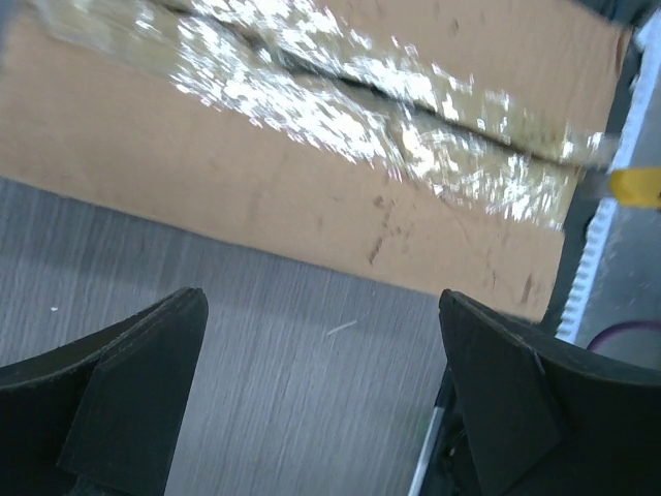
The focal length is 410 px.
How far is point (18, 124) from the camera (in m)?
0.141
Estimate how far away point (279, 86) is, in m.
0.170
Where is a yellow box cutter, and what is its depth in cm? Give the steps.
Pixel: (634, 186)
Edge pixels: (619, 169), (619, 203)
Size in the image = 203 - 169 = 34 px
Physical size ≈ 1.8 cm
Distance = focal length × physical size / size in the image = 410 × 1.8 / 34 = 21.7 cm
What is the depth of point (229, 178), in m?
0.167
